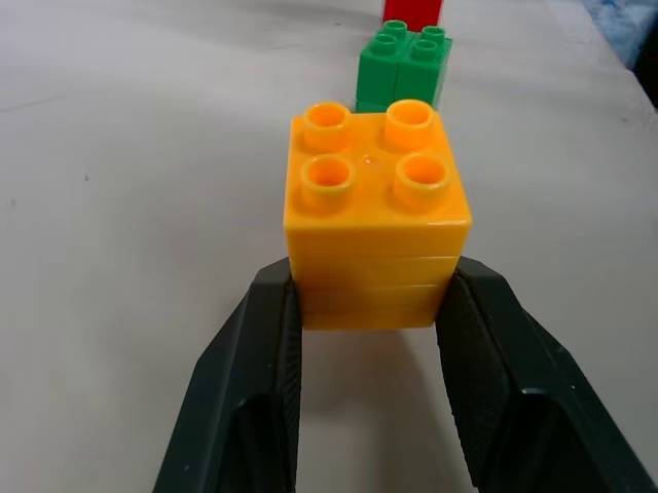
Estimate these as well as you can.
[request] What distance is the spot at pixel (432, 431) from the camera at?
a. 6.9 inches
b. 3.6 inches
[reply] b
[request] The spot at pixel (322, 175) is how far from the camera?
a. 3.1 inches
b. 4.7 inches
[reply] a
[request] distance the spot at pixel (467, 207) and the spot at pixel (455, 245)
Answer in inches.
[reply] 0.3 inches
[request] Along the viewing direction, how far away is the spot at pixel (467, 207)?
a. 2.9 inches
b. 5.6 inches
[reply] a
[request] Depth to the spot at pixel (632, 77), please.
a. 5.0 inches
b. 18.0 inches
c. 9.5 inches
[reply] c
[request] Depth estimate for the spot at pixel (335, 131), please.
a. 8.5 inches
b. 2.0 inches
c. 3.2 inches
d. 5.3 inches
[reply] c
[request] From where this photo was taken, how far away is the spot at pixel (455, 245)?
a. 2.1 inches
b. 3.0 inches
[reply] b
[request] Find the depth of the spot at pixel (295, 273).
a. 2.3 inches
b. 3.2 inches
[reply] b
